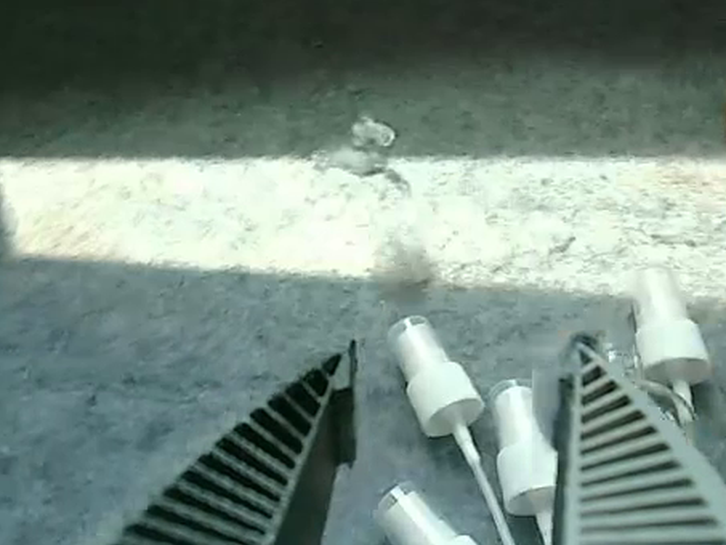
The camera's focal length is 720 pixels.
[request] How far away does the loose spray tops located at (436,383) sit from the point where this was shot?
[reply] 23.9 centimeters
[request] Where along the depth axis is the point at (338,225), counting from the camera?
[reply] 30.7 centimeters
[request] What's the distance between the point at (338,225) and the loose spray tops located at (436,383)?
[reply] 9.6 centimeters
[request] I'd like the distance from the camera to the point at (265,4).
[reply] 40.6 centimeters
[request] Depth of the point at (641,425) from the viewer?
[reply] 10.4 centimeters
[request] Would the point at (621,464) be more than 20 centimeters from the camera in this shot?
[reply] No
